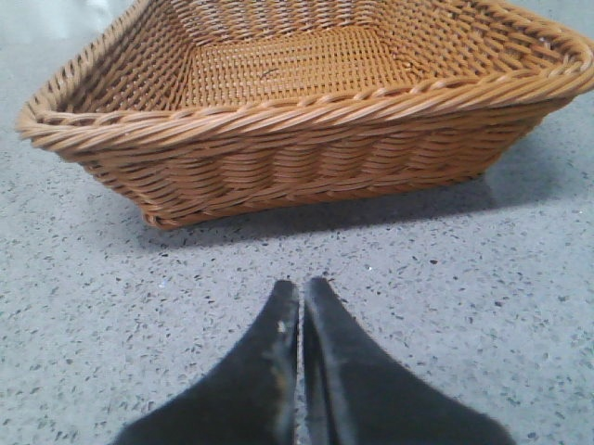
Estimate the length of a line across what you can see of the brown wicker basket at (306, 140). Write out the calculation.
Real span ≈ 20.9 cm
Edge pixels: (19, 114), (548, 114)
Span in the image = 548 − 19 = 529 px
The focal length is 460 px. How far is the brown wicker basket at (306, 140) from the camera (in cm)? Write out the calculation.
Distance = focal length × real span / span in the image = 460 × 20.9 / 529 = 18.2 cm
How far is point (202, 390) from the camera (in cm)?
6.4
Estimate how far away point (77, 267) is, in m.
0.212
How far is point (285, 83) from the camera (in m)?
0.345
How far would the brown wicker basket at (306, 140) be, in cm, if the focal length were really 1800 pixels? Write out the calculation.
Distance = focal length × real span / span in the image = 1800 × 20.9 / 529 = 71.1 cm
